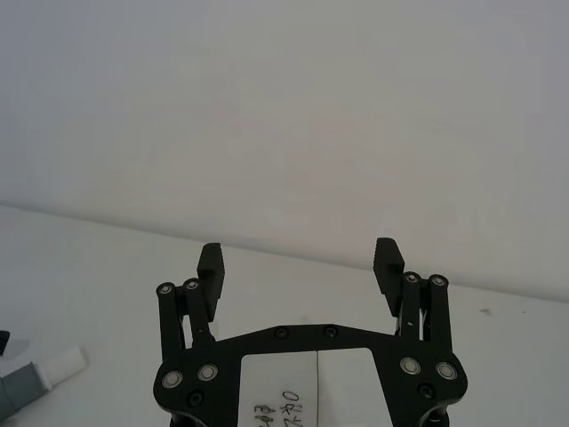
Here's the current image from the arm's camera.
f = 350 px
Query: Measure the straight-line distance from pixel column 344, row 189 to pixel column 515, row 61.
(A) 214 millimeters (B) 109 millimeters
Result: A
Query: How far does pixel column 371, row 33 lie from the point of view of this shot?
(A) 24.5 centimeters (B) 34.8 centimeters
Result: B
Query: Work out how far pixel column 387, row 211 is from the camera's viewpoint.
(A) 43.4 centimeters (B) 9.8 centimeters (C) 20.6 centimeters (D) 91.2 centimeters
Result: A
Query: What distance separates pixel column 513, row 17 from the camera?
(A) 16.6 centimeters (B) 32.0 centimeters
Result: B
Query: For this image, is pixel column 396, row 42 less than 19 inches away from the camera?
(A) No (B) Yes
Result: B
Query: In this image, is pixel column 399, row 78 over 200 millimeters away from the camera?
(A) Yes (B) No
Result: A
